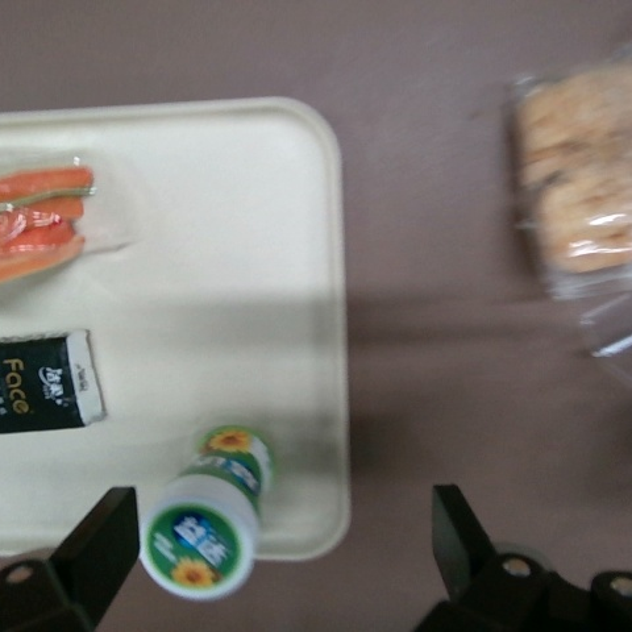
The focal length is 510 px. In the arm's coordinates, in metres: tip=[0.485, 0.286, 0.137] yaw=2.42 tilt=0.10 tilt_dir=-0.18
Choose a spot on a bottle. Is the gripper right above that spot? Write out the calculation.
Bottle: pixel (203, 533)
Spot straight below the gripper: (327, 366)
Gap right in the picture ~ -0.050 m
Gap up in the picture ~ -0.056 m
Picture right, in the arm's axes = (cos(yaw), sin(yaw)) = (cos(2.42), sin(2.42)) = (-0.751, 0.661)
Picture up, in the arm's axes = (-sin(yaw), cos(yaw)) = (-0.661, -0.751)
Move = gap right * picture right + gap up * picture up = -0.050 * (-0.751, 0.661) + (-0.056) * (-0.661, -0.751) = (0.075, 0.009) m
Goal = tip + move = (0.485, 0.286) + (0.075, 0.009) = (0.560, 0.295) m
Length of the move = sqrt(0.075**2 + 0.009**2) = 0.076 m
Lined up (within 0.02 m)? 0.076 >= 0.02, so no
